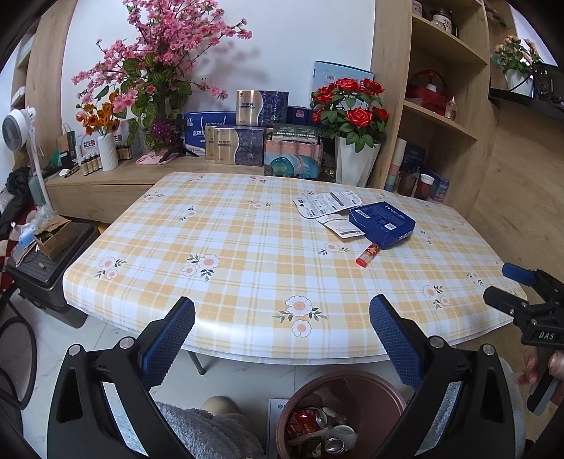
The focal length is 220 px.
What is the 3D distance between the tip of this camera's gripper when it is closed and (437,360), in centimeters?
9.7

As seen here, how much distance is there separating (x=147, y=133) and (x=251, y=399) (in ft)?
3.965

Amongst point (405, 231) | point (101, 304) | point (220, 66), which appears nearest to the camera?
point (101, 304)

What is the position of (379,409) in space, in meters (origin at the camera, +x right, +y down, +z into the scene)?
(0.225, 0.394, 0.334)

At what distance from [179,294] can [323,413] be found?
19.86 inches

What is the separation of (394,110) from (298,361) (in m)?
0.780

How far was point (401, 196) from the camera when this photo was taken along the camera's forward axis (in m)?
0.734

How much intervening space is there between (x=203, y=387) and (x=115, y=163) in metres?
1.123

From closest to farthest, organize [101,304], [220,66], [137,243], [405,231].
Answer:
[101,304], [137,243], [405,231], [220,66]

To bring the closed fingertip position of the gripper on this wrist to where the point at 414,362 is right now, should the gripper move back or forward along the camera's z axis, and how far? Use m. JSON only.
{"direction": "back", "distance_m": 0.073}

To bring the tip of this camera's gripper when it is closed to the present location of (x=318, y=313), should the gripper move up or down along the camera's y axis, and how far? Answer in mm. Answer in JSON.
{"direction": "down", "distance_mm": 80}

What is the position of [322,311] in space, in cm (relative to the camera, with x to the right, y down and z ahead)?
(6.1, 11.3, 30.4)

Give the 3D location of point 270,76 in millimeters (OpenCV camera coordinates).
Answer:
(-49, -746, 829)

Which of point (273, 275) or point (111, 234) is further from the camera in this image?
point (111, 234)

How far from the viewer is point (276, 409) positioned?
1.582 ft

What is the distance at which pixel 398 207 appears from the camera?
2.110ft

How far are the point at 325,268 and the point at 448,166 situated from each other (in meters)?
0.917

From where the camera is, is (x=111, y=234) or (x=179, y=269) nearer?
(x=179, y=269)

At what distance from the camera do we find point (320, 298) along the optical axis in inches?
12.78

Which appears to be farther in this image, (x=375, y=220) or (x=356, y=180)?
(x=356, y=180)

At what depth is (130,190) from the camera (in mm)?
759

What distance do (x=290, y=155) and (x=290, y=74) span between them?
493mm

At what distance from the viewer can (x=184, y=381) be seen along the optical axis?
561mm

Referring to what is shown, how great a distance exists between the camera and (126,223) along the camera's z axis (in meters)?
0.432

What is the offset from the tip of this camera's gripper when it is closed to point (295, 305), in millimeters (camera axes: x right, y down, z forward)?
(23, 70, 179)

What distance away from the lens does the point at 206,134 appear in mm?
862

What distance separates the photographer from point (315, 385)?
1.111 ft
